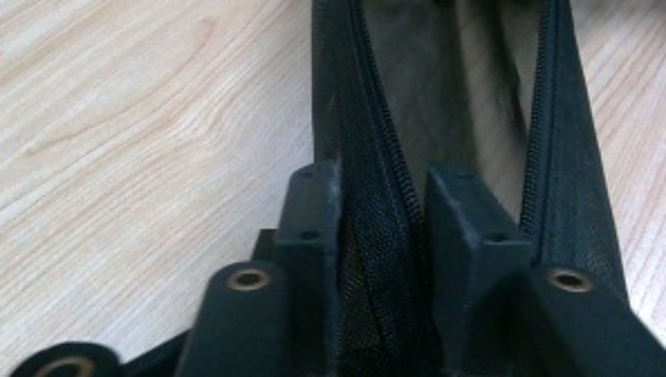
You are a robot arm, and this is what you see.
Between pixel (x=359, y=54) and pixel (x=438, y=216), the object deeper in the scene is pixel (x=359, y=54).
Pixel (x=463, y=191) appears at a camera distance of 88 mm.
The camera sees pixel (x=658, y=236) at a depth of 171 mm.
From the lens, pixel (x=259, y=28) is about 222 mm away.
The distance from the camera to pixel (x=16, y=84) is 204 mm.
